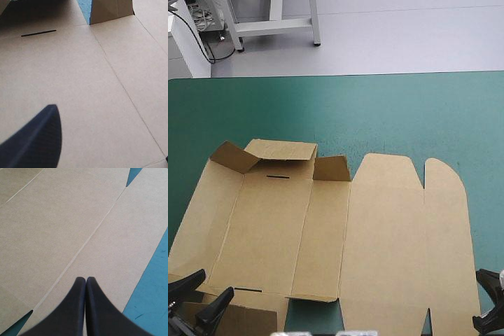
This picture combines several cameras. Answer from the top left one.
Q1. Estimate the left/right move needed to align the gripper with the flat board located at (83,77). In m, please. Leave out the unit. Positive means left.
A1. 0.049

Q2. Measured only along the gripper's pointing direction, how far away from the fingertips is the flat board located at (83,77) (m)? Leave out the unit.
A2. 0.236

